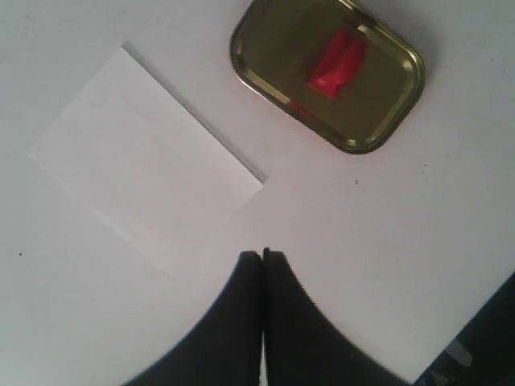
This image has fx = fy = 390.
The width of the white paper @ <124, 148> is 13.8 cm.
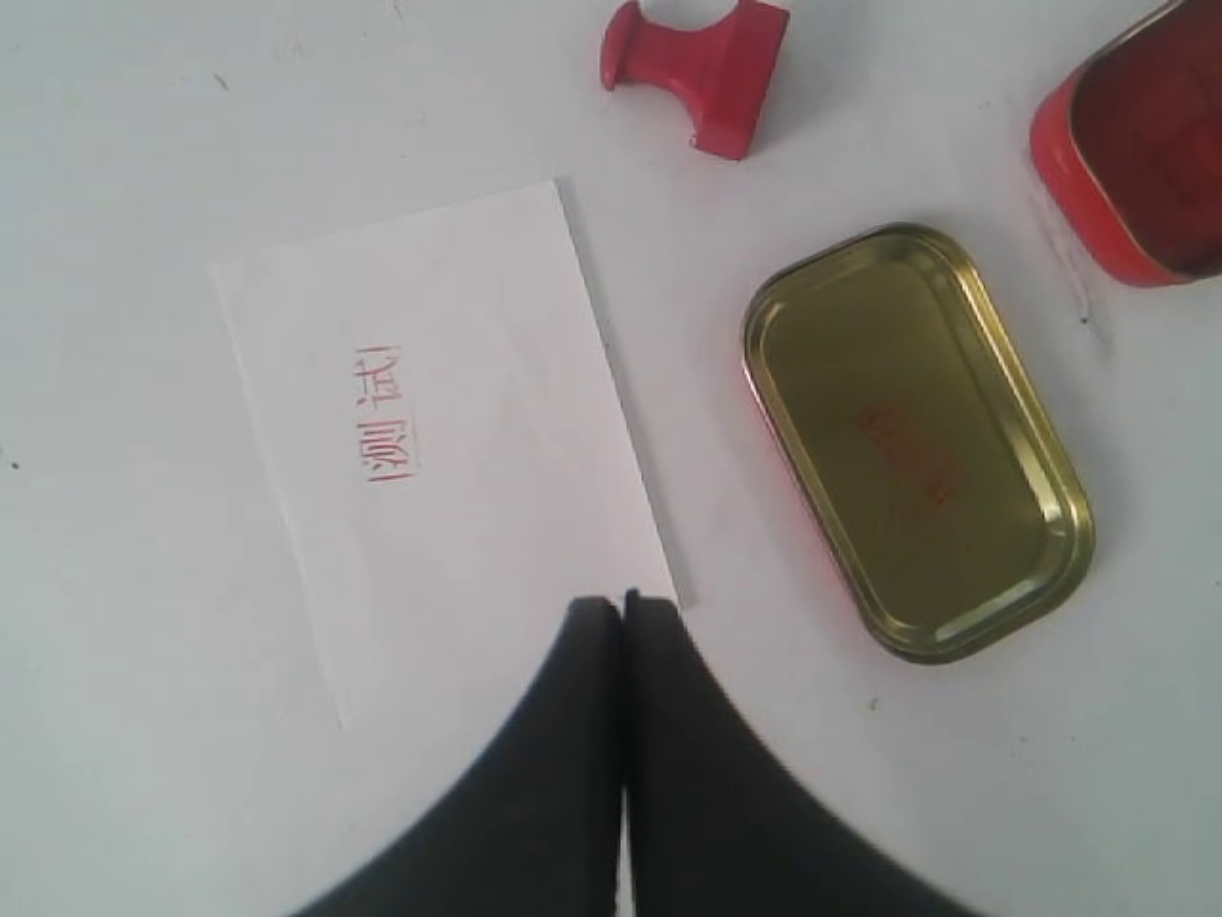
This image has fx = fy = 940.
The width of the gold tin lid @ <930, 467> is 8.4 cm.
